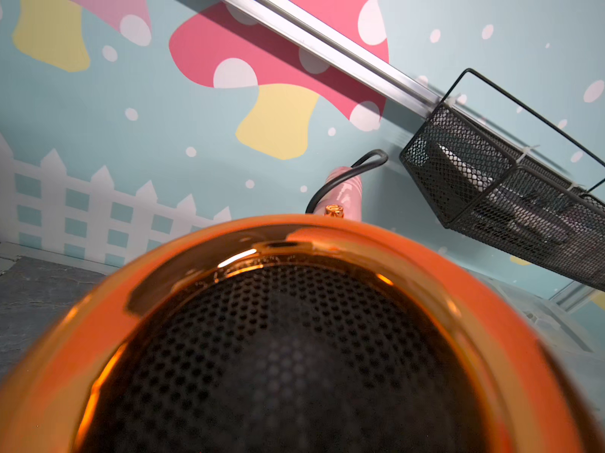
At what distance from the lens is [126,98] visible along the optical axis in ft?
1.009

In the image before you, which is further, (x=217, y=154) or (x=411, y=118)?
(x=411, y=118)

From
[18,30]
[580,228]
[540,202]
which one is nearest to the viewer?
[18,30]

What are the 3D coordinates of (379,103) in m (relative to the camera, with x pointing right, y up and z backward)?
(0.111, 0.170, -0.373)

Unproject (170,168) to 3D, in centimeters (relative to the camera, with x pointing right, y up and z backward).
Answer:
(-19.6, 8.1, -36.4)

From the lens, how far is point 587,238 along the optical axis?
0.325 meters

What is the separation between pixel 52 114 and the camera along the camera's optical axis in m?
0.301

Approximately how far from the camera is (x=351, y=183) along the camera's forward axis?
192 millimetres

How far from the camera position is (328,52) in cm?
29.3

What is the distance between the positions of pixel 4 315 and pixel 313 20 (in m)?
0.495

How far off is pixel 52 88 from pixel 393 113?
450mm

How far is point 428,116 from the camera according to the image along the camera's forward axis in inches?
13.71

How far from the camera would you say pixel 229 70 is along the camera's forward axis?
31.3 cm

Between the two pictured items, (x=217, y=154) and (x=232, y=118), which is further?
(x=217, y=154)

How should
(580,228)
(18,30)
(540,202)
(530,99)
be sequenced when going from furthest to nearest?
1. (530,99)
2. (540,202)
3. (580,228)
4. (18,30)

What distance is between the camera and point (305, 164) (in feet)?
1.312

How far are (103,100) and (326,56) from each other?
11.17 inches

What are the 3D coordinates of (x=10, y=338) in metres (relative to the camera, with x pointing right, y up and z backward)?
(-0.343, -0.124, -0.282)

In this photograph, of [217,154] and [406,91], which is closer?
[406,91]

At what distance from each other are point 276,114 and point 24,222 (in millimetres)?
414

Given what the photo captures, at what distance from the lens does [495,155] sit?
252mm

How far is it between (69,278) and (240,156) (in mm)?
307

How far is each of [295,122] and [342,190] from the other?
220mm
